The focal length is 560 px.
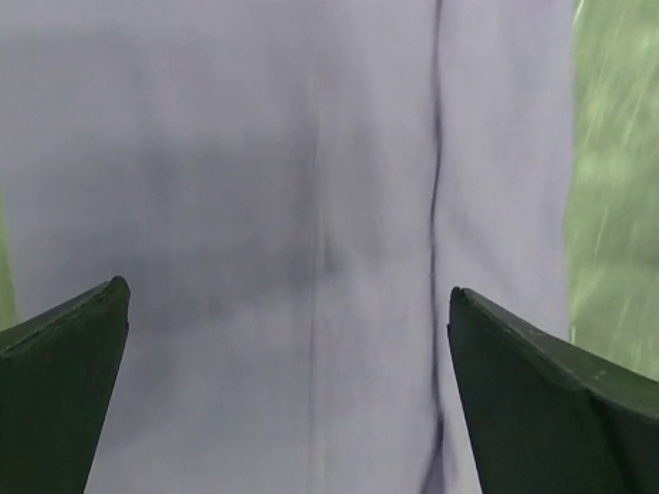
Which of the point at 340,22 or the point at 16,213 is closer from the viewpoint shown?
the point at 16,213

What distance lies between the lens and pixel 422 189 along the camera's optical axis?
25.1 centimetres

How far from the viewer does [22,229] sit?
0.566 feet

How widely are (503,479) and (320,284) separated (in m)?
0.14

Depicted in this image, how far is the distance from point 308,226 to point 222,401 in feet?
0.26

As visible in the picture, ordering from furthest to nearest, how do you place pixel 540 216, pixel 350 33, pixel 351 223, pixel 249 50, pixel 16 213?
pixel 540 216 → pixel 351 223 → pixel 350 33 → pixel 249 50 → pixel 16 213

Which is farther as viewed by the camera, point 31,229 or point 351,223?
point 351,223

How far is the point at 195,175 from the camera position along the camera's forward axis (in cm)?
19.5

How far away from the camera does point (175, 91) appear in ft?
0.61

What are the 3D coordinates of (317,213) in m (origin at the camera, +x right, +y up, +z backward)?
(-0.005, 0.014, -0.230)

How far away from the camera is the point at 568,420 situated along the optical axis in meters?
0.08

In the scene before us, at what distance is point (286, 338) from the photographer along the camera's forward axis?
236mm

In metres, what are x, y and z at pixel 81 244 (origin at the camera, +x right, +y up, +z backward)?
(-0.082, 0.001, -0.179)

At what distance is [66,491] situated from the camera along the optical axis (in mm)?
112

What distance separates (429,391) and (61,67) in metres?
0.22

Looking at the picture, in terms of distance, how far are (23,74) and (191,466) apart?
0.16 m

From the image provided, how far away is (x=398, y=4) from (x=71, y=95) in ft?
0.44

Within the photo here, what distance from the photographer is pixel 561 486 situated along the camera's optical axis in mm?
85

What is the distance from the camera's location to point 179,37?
0.600 ft

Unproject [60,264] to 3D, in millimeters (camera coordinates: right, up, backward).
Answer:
(-88, -6, -178)

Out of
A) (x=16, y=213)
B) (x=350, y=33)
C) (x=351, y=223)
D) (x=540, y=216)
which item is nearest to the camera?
(x=16, y=213)
